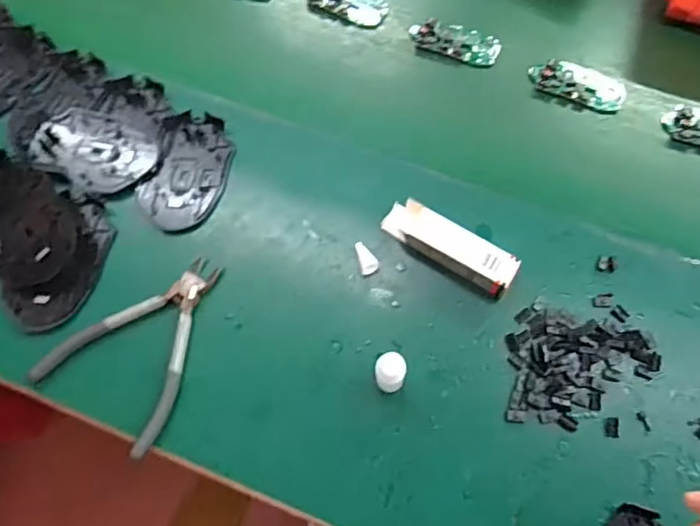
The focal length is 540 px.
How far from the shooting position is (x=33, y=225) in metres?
0.48

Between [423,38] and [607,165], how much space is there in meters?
0.24

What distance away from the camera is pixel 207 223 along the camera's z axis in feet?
1.62

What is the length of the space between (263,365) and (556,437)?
0.761 feet

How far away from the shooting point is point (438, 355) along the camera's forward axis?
1.448 feet

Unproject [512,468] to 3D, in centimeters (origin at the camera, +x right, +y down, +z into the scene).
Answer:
(12.3, 15.0, 41.0)

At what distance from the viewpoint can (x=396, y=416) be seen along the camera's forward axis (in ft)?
1.40

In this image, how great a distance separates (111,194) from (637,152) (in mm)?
508

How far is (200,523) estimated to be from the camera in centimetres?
111.6

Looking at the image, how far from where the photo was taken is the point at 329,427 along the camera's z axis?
0.43m

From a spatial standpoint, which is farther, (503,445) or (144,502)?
(144,502)

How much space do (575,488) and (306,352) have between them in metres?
0.23

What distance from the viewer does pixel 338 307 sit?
1.514 ft

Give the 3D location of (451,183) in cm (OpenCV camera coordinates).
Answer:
(9.7, -7.6, 49.5)

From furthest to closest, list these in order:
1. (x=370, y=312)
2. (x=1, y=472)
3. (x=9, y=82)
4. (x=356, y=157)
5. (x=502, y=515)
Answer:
1. (x=1, y=472)
2. (x=9, y=82)
3. (x=356, y=157)
4. (x=370, y=312)
5. (x=502, y=515)

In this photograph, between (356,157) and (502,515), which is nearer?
(502,515)

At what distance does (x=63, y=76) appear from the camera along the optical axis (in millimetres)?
560

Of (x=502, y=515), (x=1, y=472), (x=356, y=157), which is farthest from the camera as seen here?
(x=1, y=472)

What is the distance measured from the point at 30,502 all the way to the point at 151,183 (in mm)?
849

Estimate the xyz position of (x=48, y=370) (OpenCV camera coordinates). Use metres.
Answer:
(-0.228, 0.079, 0.457)

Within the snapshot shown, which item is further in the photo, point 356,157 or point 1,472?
point 1,472

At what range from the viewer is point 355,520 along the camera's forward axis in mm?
408

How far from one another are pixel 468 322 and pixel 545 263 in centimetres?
8.9
